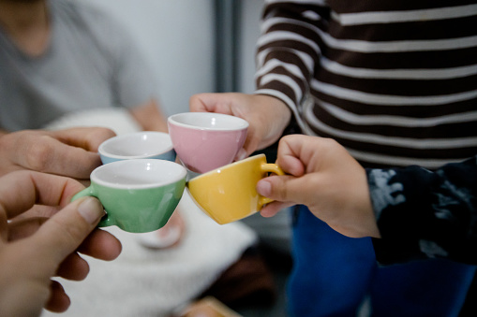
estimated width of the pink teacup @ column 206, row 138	0.061 m.
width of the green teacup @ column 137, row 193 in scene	0.052 m.
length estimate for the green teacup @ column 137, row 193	0.081 m.
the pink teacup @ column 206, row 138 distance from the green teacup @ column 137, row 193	0.074 m.
